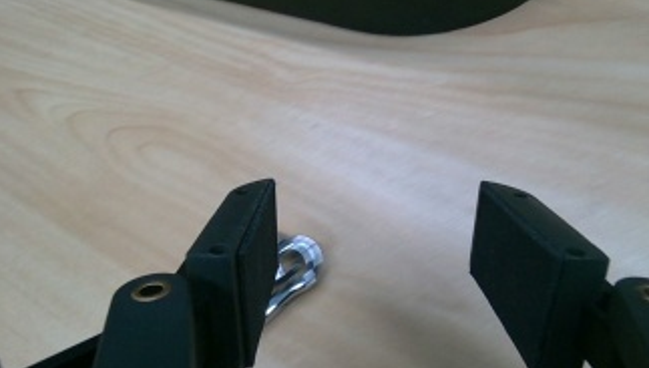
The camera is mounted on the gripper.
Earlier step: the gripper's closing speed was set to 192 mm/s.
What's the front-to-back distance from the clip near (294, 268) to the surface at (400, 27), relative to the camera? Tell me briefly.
0.040 metres more distance.
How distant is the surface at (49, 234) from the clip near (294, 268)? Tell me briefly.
That's roughly 0.113 metres.
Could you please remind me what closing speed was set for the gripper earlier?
192 mm/s
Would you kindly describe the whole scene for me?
Two black gripper fingers are held open over a light wood-grain surface. A shiny silver metal object lies partly behind the left finger. Part of a dark object with a curved edge is visible at the top.
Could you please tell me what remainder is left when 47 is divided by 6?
The remainder is 5, because 6 times 7 is 42.
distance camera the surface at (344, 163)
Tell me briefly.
Maybe 0.169 metres.
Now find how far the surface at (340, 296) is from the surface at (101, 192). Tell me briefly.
0.117 metres
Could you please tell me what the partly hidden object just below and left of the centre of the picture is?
It is a shiny, silver metal object with a loop-shaped end.
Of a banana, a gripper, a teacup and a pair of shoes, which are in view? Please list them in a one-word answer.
Gripper
